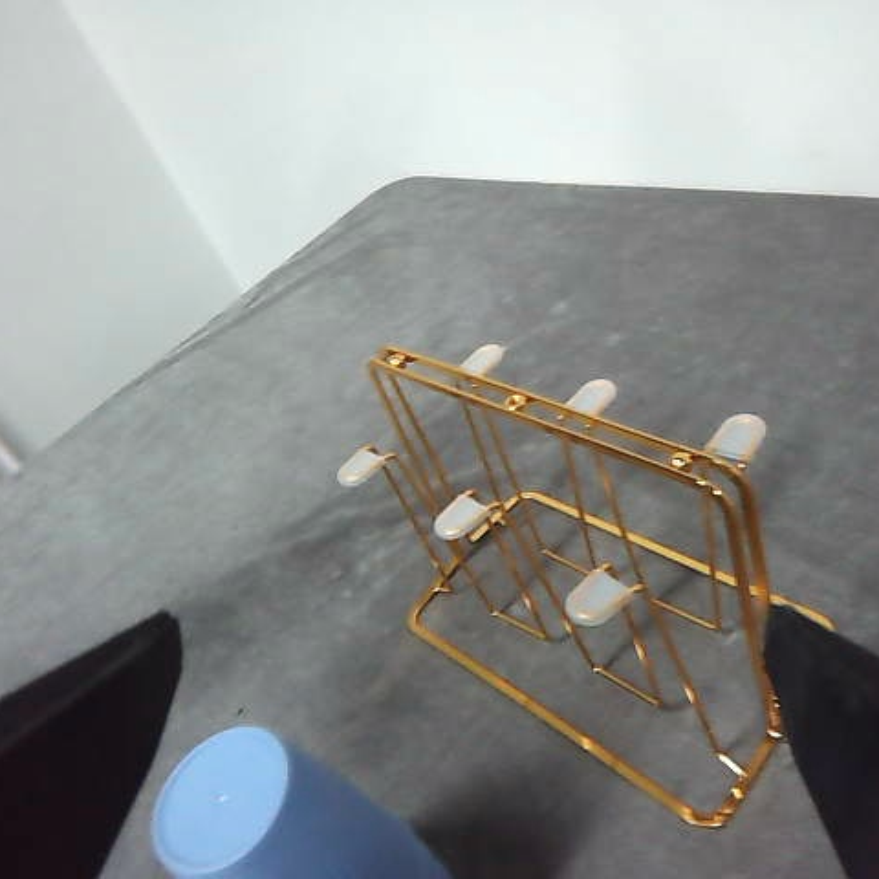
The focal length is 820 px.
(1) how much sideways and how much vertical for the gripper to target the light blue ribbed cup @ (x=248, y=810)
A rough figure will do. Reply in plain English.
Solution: Aligning the claw with the light blue ribbed cup @ (x=248, y=810) in the gripper frame takes 3 in to the left and 6 in down.
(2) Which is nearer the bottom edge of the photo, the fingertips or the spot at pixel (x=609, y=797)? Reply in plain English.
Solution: The spot at pixel (x=609, y=797) is closer to the bottom edge than the fingertips.
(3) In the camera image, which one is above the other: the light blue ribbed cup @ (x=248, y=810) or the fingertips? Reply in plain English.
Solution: In the camera image, the fingertips are above the light blue ribbed cup @ (x=248, y=810).
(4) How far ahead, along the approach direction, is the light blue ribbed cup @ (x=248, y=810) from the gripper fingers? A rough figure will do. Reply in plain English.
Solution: The forward distance from the fingertips along the gripper's axis to the light blue ribbed cup @ (x=248, y=810) is 5 in.
